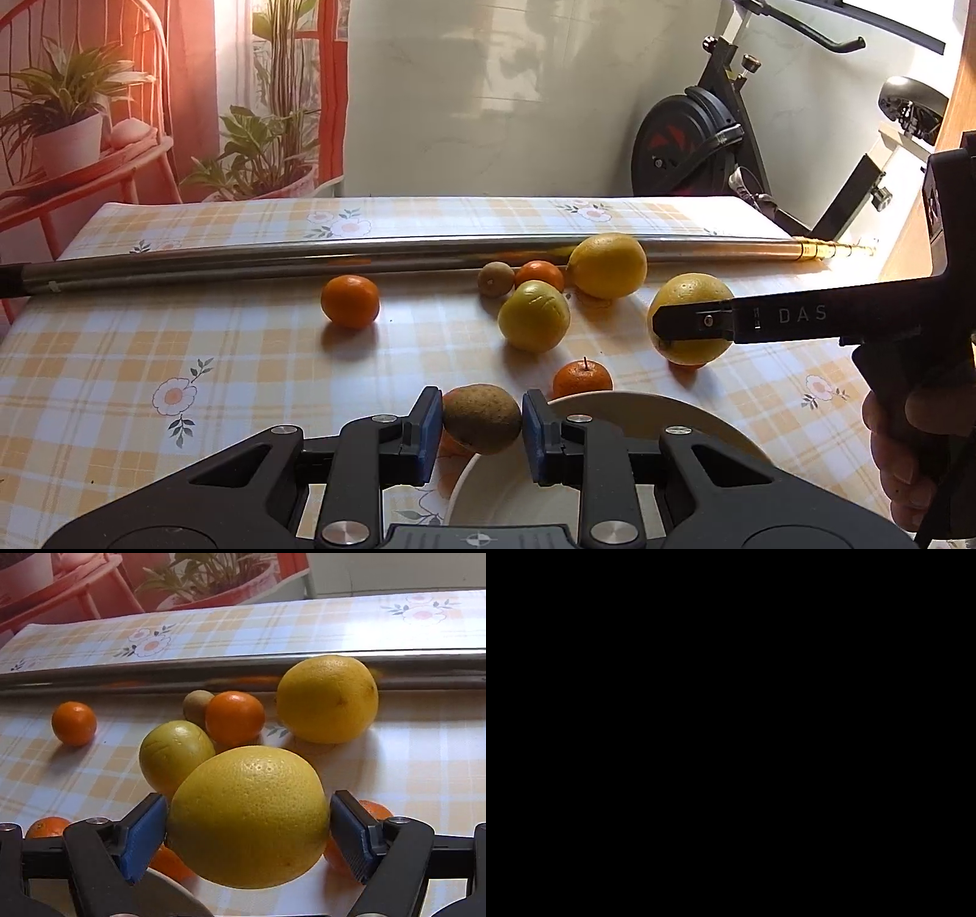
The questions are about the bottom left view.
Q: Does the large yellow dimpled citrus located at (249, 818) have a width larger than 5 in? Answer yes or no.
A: no
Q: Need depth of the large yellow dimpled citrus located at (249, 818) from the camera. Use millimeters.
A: about 123 mm
